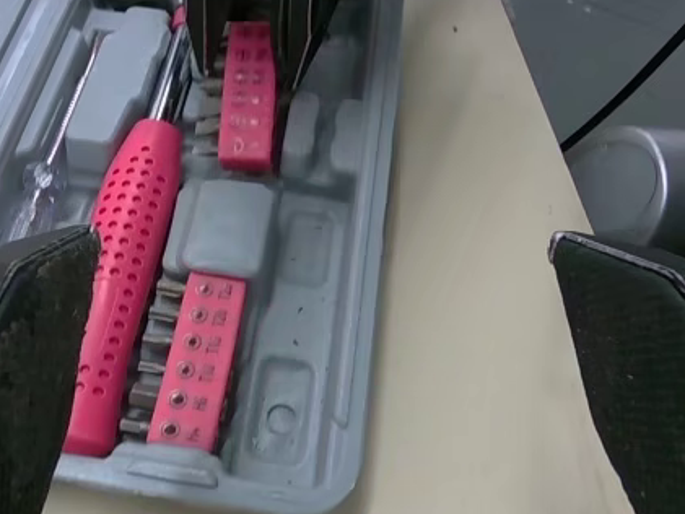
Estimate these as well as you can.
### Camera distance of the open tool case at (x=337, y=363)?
Roughly 17.4 centimetres

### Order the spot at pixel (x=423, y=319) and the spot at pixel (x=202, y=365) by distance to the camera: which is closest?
The spot at pixel (x=202, y=365)

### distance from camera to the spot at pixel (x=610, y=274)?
Roughly 8.5 centimetres

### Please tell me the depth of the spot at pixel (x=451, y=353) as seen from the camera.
Roughly 18.8 centimetres

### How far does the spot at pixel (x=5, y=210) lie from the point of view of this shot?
Roughly 18.1 centimetres

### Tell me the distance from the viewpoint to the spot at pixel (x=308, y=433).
Roughly 16.7 centimetres

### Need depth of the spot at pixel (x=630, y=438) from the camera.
Roughly 8.0 centimetres

